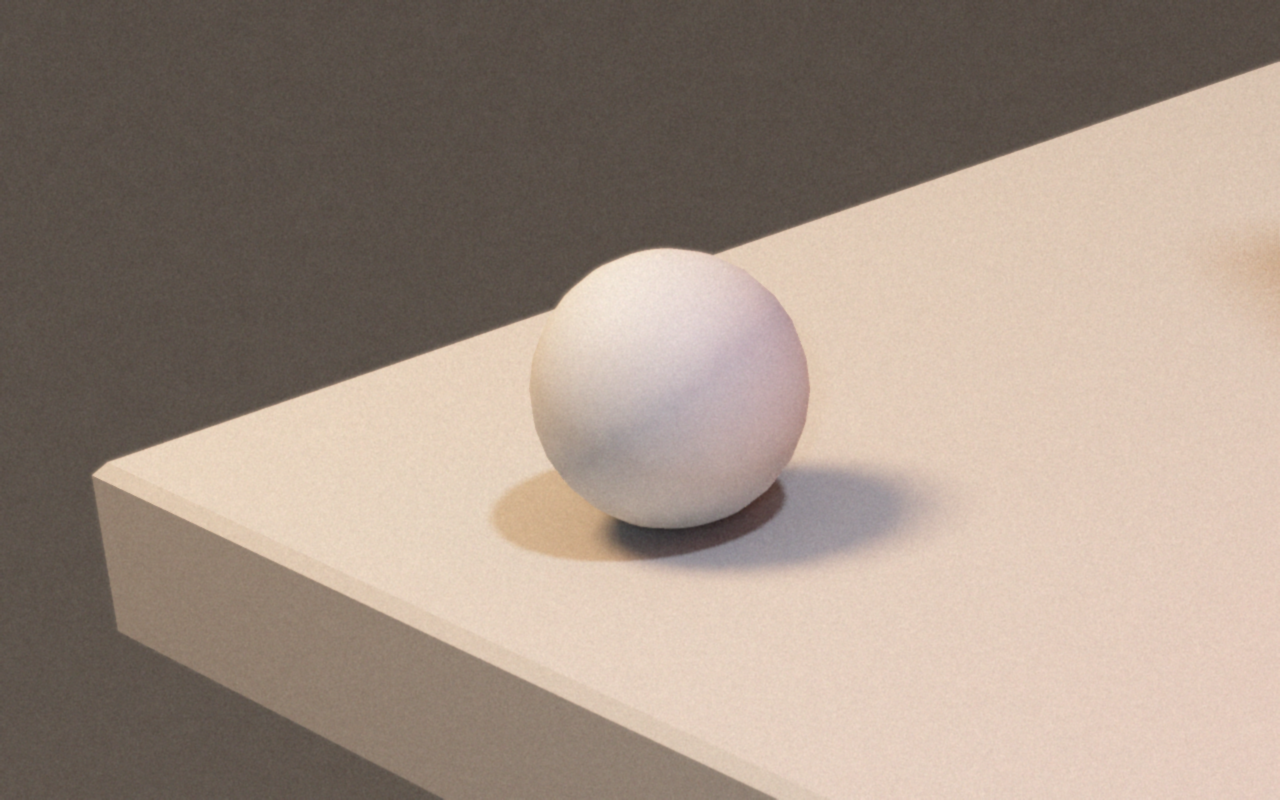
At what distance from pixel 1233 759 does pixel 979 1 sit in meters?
3.187

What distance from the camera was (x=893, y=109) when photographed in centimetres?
364.9

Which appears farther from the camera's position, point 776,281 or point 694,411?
point 776,281

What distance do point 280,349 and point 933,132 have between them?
0.497 metres

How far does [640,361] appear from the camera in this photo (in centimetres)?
76.7

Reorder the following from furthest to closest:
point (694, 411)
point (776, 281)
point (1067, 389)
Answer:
point (776, 281)
point (1067, 389)
point (694, 411)

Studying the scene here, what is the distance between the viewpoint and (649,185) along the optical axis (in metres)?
3.560

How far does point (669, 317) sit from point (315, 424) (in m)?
0.098

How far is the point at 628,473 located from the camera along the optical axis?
2.532 feet

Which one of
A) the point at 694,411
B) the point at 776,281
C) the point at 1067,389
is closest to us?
the point at 694,411

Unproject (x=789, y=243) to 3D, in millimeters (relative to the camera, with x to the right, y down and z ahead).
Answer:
(24, -26, 903)

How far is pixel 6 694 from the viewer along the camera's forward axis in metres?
2.885

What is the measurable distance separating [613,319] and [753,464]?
2.8 centimetres

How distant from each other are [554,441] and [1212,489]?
93 mm

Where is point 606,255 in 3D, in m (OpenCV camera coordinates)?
(-0.021, -0.090, 3.438)

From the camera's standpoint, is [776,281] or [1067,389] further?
[776,281]

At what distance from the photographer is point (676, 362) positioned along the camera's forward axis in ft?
2.516

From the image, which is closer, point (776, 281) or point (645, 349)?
point (645, 349)

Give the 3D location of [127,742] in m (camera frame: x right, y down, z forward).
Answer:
(-0.260, 0.174, 2.805)

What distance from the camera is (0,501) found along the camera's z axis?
10.362ft

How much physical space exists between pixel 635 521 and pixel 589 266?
2642 mm

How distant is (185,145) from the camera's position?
377.0 cm

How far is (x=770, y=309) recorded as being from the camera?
2.552ft
